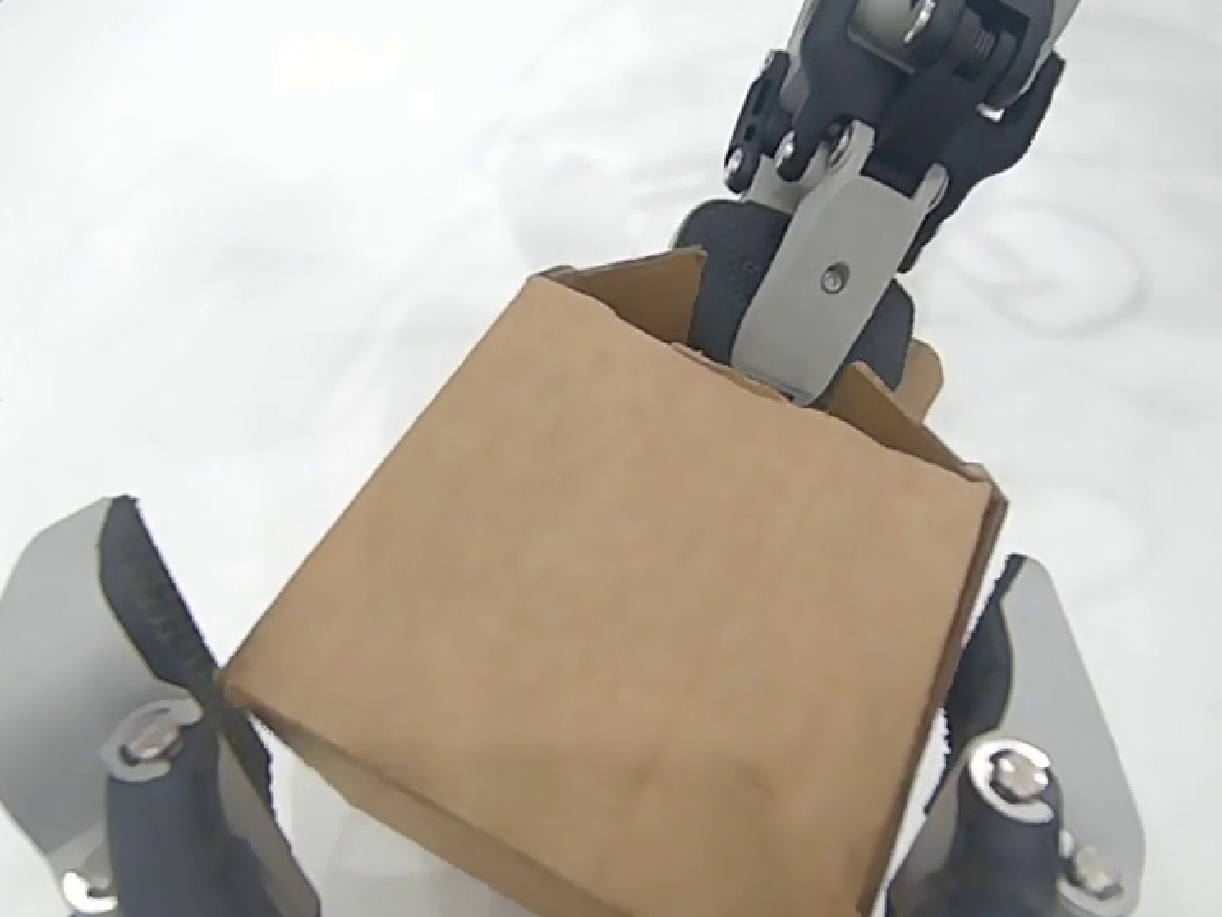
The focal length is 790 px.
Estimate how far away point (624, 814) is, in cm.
8.9
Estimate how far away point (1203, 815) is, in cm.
17.7
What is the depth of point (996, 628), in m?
0.106
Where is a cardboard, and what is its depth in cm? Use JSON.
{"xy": [634, 628], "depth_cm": 10.0}
